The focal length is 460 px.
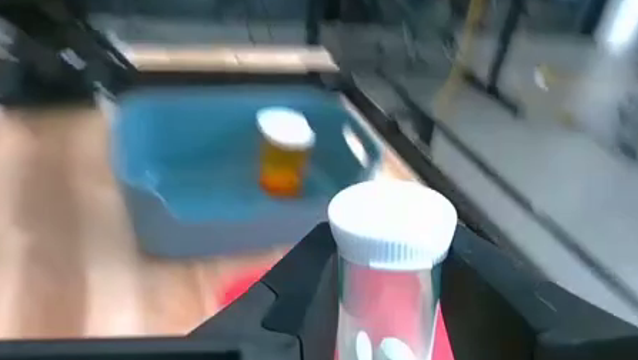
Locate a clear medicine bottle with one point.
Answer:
(386, 297)

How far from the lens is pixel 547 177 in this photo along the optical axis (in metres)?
2.313

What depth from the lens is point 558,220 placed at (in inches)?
78.68

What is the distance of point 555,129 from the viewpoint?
113.77 inches

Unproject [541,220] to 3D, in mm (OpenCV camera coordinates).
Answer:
(984, 179, 1981)

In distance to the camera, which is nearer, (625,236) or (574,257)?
(574,257)

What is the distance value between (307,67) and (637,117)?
11.382 feet

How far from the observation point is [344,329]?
108 millimetres

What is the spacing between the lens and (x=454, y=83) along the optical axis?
331.6 centimetres

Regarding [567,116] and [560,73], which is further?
[560,73]

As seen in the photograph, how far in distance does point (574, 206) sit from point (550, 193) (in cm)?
12.2

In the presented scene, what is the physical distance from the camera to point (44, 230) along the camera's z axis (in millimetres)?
375

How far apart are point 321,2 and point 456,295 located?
277.3 centimetres

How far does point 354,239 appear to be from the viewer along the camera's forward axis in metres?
0.093

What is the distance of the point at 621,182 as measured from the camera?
239.3cm

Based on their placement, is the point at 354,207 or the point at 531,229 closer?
the point at 354,207

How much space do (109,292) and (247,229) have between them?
0.337 ft

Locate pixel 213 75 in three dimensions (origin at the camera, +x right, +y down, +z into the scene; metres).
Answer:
(-0.145, -0.147, 0.650)
